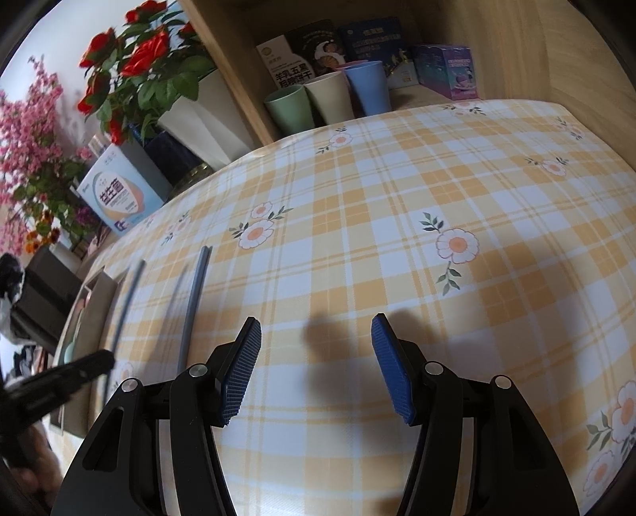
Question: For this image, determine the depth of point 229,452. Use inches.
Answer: 4.4 in

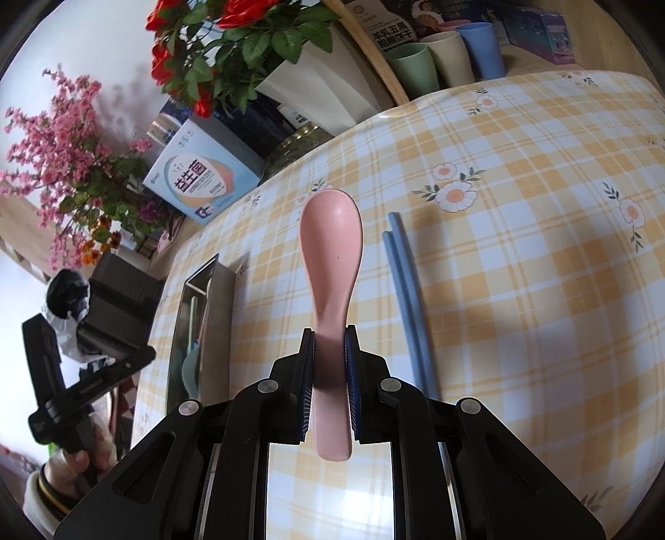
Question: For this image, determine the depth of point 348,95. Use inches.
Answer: 12.4 in

